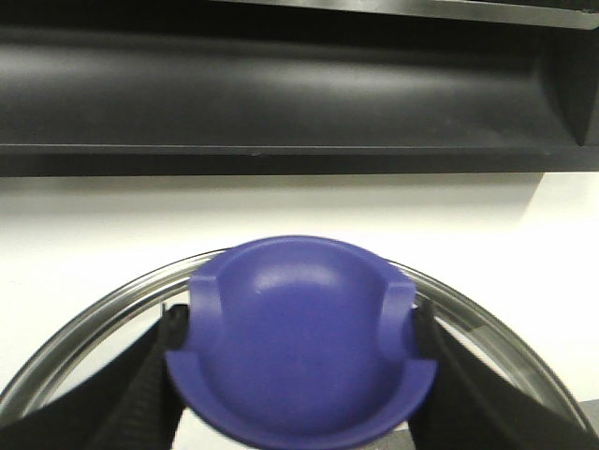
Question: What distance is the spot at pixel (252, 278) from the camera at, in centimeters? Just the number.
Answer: 12

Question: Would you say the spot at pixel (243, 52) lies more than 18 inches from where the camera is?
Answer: No

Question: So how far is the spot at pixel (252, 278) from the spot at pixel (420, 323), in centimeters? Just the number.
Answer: 4

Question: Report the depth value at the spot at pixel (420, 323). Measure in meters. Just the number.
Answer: 0.11

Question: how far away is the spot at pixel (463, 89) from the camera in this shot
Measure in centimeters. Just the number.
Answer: 41

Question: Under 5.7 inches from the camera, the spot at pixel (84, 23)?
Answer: No

